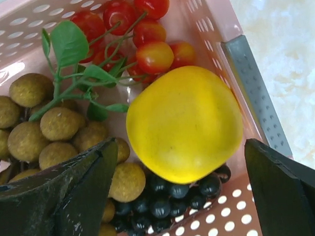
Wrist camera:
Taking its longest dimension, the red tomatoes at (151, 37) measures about 2.3 cm.
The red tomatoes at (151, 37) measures 1.5 cm across.
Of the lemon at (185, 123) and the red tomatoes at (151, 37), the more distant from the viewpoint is the red tomatoes.
